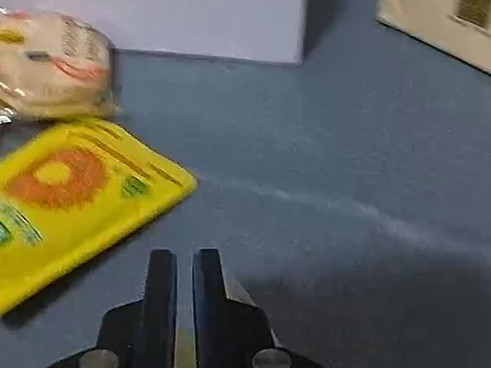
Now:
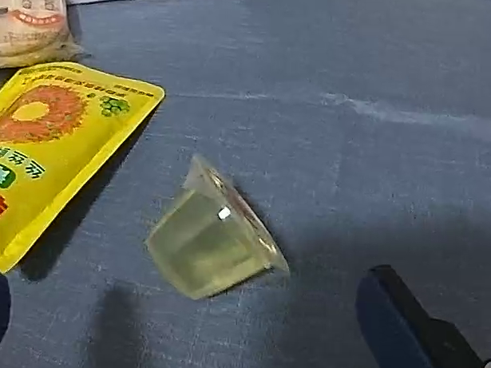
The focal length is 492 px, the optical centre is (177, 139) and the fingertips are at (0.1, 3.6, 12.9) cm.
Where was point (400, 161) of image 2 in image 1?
[416, 288]
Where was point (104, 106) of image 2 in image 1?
[125, 185]
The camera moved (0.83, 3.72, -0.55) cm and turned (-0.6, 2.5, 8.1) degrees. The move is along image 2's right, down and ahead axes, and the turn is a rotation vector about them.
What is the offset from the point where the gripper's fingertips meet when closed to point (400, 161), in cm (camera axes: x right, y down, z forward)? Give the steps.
Same point in image 1: (416, 288)
Lens distortion: too large to triangulate
Depth by eye ~ 18.4 cm
Right of the camera ~ 9.0 cm
Down from the camera ~ 0.9 cm
Offset = (right, down, depth) - fingertips = (9.0, 0.9, 18.4) - (0.1, 3.6, 12.9) = (8.9, -2.7, 5.5) cm
Between the fingers? no
